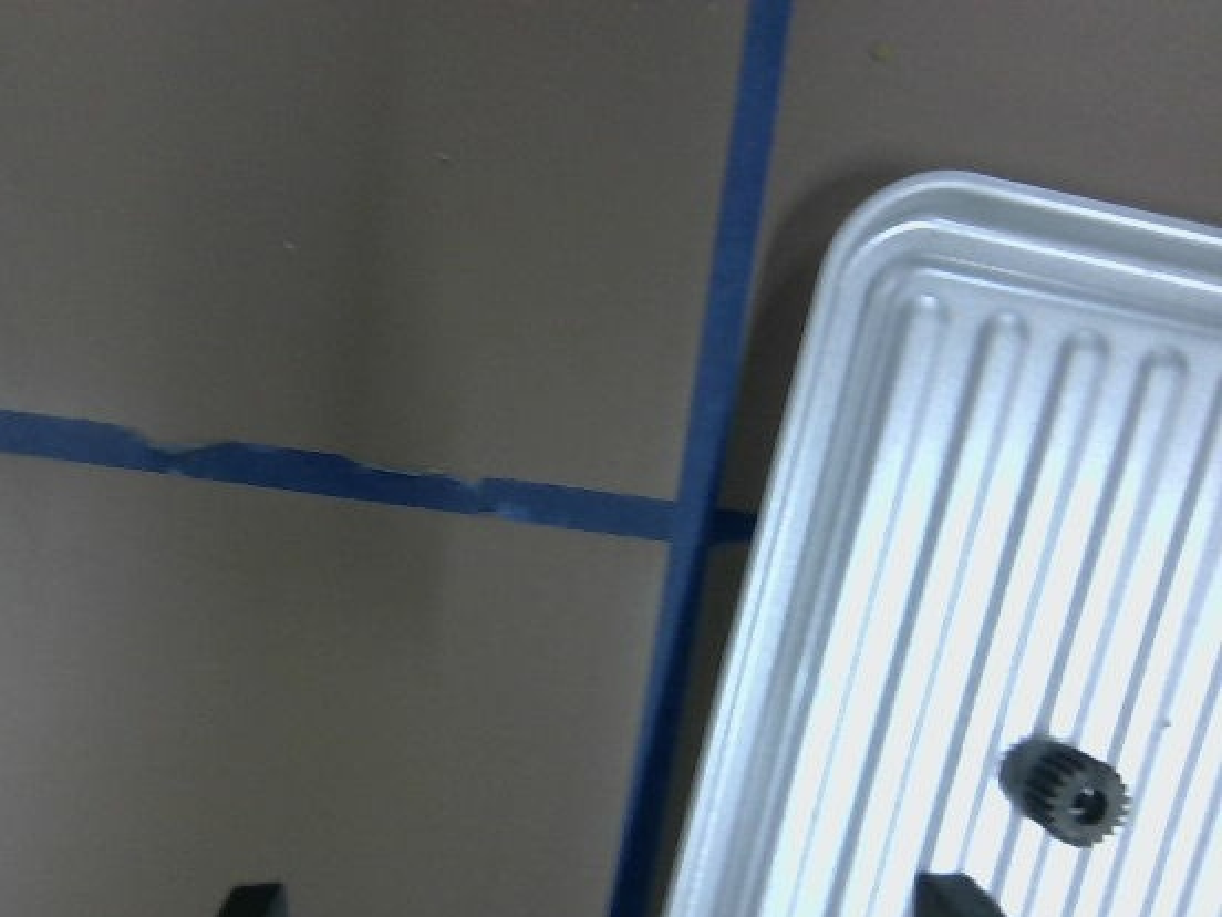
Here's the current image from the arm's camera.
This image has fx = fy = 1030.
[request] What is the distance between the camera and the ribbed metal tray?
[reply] 25.2 centimeters
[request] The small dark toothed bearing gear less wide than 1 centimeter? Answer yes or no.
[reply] no
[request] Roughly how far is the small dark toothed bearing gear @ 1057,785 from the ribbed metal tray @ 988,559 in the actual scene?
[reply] 5.7 centimeters
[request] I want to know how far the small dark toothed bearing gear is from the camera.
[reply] 24.9 centimeters
